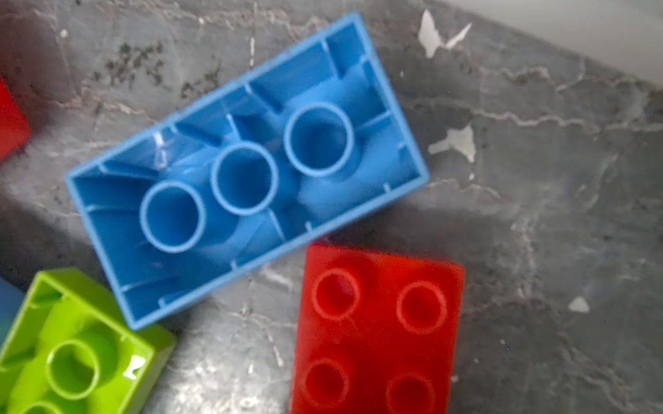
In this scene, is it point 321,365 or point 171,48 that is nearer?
point 321,365

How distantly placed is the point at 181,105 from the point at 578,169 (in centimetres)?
9.7

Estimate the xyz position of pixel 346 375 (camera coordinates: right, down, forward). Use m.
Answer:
(0.003, 0.029, 0.072)

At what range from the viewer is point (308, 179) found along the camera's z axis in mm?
91

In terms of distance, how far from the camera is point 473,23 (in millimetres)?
93

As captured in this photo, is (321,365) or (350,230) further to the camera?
(350,230)

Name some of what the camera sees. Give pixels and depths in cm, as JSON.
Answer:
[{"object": "red brick", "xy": [376, 374], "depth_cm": 7.4}, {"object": "upturned blue brick", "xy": [245, 170], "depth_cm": 8.5}]

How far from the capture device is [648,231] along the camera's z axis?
85 mm

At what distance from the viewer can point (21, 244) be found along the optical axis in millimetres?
114

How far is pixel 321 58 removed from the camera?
0.270 ft

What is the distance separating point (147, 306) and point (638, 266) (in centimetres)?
10.9

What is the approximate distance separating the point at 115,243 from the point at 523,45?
9.8 cm

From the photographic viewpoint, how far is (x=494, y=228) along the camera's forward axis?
0.091 meters

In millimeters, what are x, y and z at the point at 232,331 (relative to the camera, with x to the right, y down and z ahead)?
(-25, 30, 102)

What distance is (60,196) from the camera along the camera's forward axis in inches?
4.40

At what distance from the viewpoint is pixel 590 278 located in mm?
87

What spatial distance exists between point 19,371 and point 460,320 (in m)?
0.109
